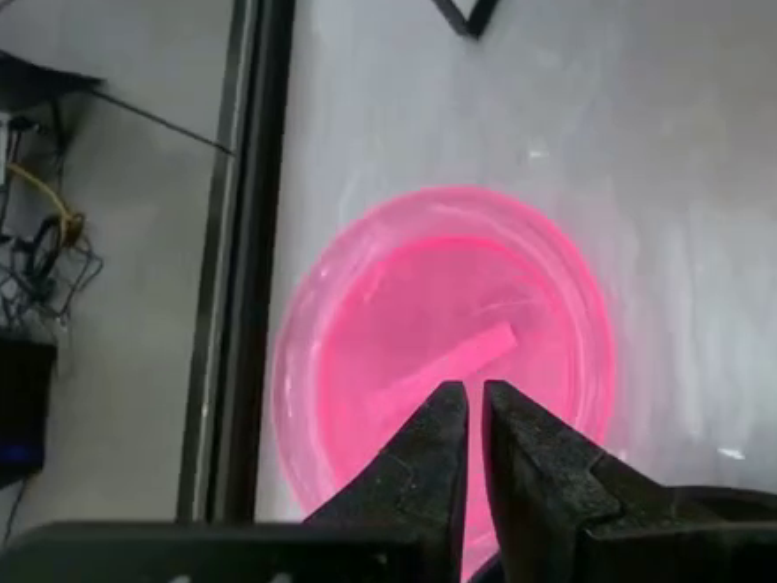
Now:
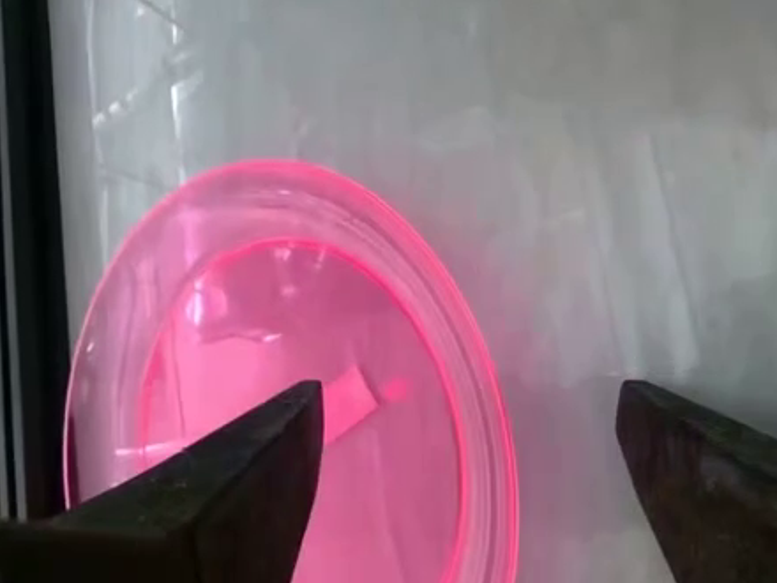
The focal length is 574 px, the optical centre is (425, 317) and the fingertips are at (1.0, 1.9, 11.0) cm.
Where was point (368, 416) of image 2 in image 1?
[509, 351]
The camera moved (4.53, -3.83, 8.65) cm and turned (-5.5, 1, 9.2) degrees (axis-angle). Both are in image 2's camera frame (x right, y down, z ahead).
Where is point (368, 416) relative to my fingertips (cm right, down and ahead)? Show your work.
In image 1: (509, 351)
Lens distortion: small
Corrected for the turn = (509, 351) rotated by (5.5, -1, -9.2) degrees = (499, 283)
Shift in y = 283 - 416 = -133 px
Pixels from centre = 283 - 317 = -34 px
Depth = (focal length * move down - pixels from centre * move ahead) / shift = (574 * (-3.83) - (-34) * 8.65) / (-133) = (-2198.42 - (-294.1)) / (-133) = -1904.32 / (-133) = 14.3 cm
Right of the camera = (x - centre x) * depth / focal length = (368 - 425) * 14.3 / 574 = -1.4 cm
Down from the camera = (y - centre y) * depth / focal length = (416 - 317) * 14.3 / 574 = 2.5 cm
From the fingertips = (right, down, depth) - fingertips = (-1.4, 2.5, 14.3) - (1.0, 1.9, 11.0) = (-2.4, 0.6, 3.3) cm
Between the fingers? no
